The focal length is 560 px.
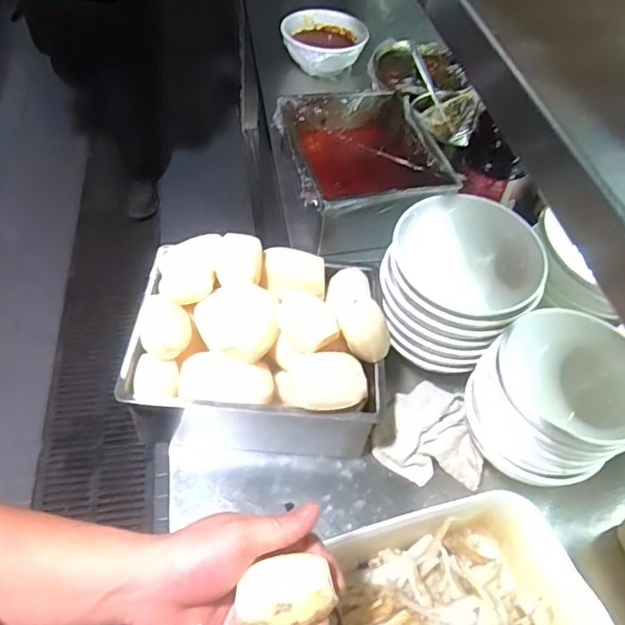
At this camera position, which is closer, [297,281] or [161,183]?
[297,281]

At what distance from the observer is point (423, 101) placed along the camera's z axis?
3.510ft

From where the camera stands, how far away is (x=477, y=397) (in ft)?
2.26

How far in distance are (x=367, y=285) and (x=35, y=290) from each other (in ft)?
4.92

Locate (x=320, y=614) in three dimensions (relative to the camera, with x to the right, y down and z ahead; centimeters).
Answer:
(0.5, 19.9, 36.6)

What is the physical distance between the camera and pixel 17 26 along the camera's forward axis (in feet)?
6.18

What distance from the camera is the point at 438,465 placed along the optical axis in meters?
0.71

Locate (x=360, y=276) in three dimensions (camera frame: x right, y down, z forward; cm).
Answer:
(6.5, -4.8, 74.7)

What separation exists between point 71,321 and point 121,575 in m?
1.62

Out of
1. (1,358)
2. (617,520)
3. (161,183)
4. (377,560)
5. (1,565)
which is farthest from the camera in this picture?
(161,183)

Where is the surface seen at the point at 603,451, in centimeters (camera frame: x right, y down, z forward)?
(30.2, 14.4, 57.7)

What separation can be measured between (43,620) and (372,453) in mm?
443

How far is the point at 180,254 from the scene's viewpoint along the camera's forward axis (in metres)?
0.70

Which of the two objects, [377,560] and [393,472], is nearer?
[377,560]

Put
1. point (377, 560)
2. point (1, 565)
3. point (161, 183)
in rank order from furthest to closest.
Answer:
point (161, 183), point (377, 560), point (1, 565)

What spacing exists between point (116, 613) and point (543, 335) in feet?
1.73

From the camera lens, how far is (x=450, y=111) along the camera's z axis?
1.08 meters

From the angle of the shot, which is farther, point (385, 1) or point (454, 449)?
point (385, 1)

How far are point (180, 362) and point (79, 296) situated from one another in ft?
4.39

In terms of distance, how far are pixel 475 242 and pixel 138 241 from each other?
1352 millimetres

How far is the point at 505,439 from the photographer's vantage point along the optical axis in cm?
64.0

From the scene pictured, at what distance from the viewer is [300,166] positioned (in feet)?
2.99

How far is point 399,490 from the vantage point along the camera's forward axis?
0.70 metres
